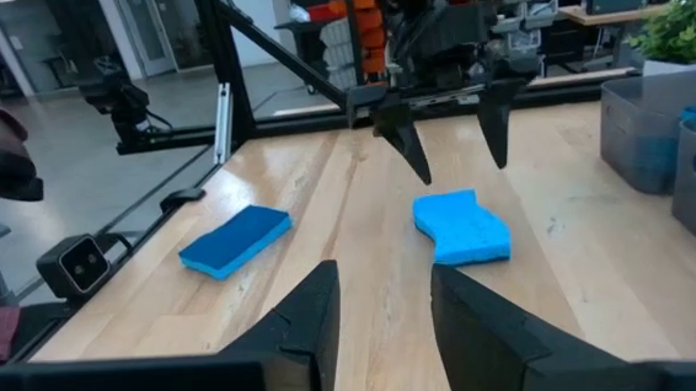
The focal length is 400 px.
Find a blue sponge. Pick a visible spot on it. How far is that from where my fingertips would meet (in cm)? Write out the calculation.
Where the fingertips would meet: pixel (388, 277), depth ≈ 10.9 cm
Blue sponge: pixel (467, 233), depth ≈ 34.9 cm
Ahead = object depth - fingertip depth = 34.9 - 10.9 = 24.0 cm
Right of the fingertips ≈ 9.3 cm
Down from the fingertips ≈ 0.2 cm
Total distance = √(ahead² + right² + down²) = √(24.0² + 9.3² + 0.2²) = 25.7 cm
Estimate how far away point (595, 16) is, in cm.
189.8
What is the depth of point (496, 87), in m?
0.36
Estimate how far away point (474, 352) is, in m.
0.08
